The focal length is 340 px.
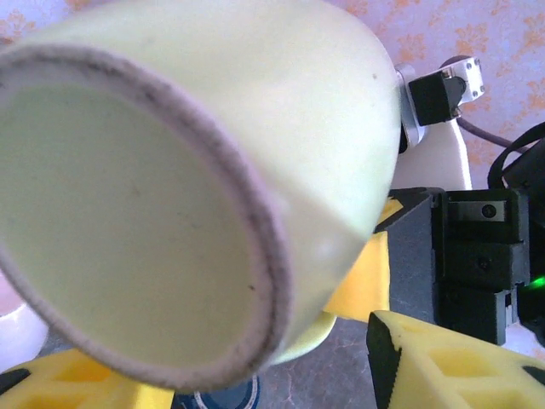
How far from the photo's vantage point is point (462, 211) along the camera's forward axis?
6.14 inches

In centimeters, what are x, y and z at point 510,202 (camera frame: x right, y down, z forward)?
(10.5, -0.1, 14.3)

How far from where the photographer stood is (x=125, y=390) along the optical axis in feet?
0.20

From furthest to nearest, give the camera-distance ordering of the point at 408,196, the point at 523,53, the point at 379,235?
the point at 523,53 → the point at 408,196 → the point at 379,235

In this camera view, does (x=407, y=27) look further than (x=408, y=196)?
Yes

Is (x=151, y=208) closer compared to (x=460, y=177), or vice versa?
(x=151, y=208)

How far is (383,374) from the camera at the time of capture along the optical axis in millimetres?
81

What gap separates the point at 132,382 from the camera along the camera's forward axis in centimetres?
6.3

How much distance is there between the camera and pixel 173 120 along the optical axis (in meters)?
0.04

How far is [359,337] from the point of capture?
1.875 feet

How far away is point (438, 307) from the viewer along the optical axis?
0.501 feet

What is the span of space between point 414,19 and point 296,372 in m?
0.62

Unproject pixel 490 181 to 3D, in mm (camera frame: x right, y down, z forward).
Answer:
(144, -16, 216)

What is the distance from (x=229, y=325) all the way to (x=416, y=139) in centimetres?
14.9

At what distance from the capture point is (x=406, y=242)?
131 millimetres

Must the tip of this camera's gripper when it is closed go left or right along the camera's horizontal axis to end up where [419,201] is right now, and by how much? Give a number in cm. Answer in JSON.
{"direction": "right", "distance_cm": 6.2}

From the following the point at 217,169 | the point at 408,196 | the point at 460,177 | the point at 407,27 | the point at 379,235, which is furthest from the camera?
the point at 407,27

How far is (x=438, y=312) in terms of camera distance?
6.02 inches

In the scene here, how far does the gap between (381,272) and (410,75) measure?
9.8 cm

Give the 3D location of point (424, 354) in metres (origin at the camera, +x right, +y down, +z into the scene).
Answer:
(0.031, 0.030, 0.067)

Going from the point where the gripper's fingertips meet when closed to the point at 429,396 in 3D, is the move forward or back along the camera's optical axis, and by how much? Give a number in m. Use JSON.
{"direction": "back", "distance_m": 0.036}

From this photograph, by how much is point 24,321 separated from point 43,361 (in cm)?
29.3

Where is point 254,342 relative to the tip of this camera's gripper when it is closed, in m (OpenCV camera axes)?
(-0.003, -0.015, -0.045)

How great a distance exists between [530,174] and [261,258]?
0.21 meters

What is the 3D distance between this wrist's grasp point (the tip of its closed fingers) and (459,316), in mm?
101
